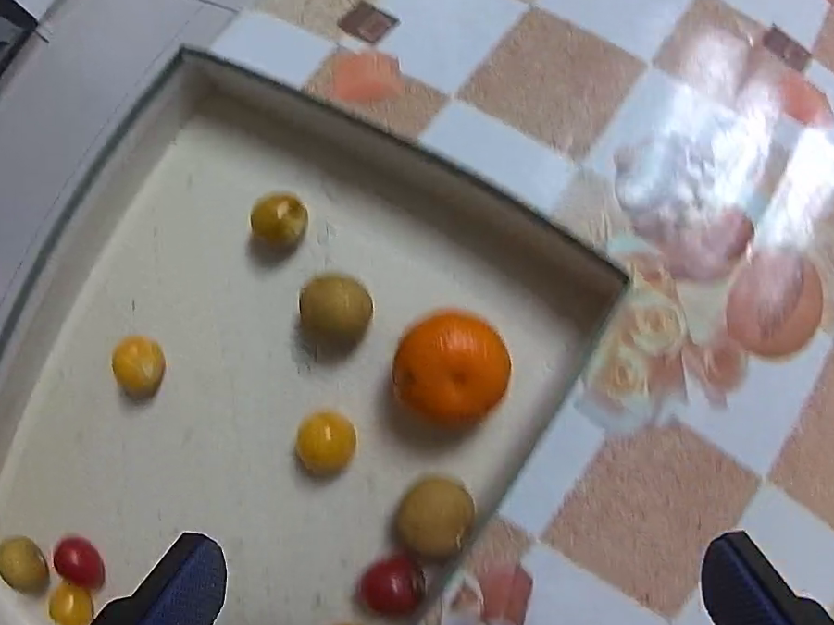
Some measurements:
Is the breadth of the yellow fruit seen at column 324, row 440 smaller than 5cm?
Yes.
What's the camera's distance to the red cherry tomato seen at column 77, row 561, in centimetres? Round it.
19cm.
